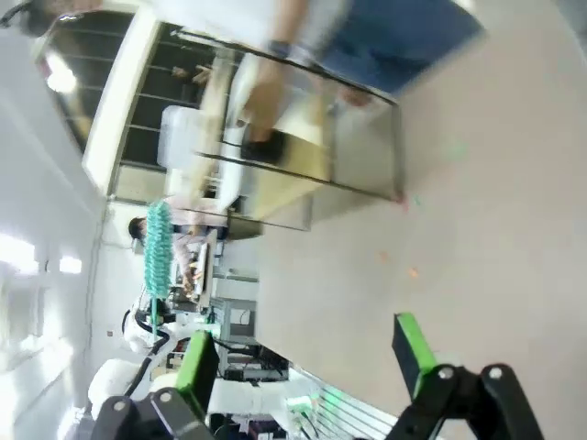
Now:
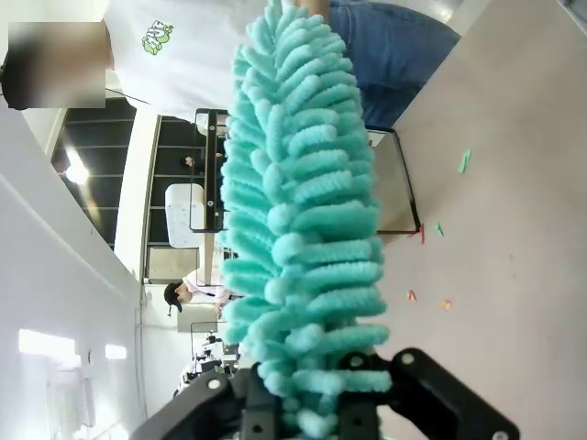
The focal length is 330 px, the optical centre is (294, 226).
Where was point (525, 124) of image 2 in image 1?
[520, 136]
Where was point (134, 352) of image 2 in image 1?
[89, 268]
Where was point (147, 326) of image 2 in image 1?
[105, 244]
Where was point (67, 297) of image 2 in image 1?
[34, 204]
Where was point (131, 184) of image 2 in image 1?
[115, 99]
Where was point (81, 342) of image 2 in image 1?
[40, 249]
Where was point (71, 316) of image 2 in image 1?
[34, 224]
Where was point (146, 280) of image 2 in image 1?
[112, 196]
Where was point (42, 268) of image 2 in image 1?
[15, 171]
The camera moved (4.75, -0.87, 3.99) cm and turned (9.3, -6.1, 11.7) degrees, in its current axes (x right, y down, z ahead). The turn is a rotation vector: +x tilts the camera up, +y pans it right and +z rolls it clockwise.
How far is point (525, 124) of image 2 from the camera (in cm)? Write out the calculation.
Match in image 1: (520, 136)
Lens distortion: too large to triangulate
Estimated depth ≈ 30.5 cm
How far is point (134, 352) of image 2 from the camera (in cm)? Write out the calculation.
Match in image 1: (89, 268)
Lens distortion: too large to triangulate
Estimated depth ≈ 465.1 cm
